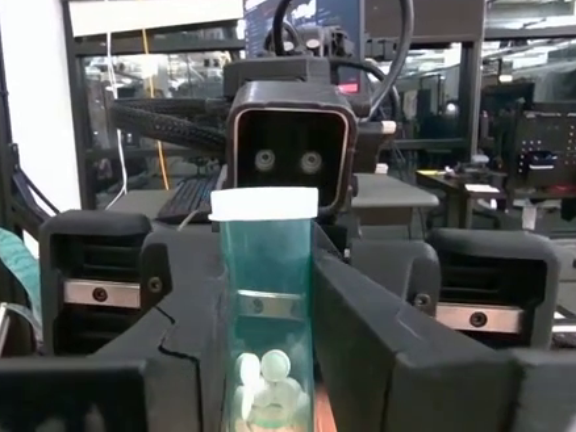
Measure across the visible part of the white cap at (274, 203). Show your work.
True size ≈ 2.4 cm
Endpoints: (212, 205), (317, 202)
Apparent size = √((317 - 212)² + (205 - 202)²) = 105 px
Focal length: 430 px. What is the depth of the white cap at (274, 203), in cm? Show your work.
Distance from the camera = focal length × true size / apparent size = 430 × 2.4 / 105 = 9.8 cm
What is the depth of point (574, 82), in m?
3.140
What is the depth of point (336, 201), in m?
0.174
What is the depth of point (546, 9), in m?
3.185
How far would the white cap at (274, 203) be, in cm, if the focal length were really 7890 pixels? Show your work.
Distance from the camera = focal length × true size / apparent size = 7890 × 2.4 / 105 = 180.3 cm
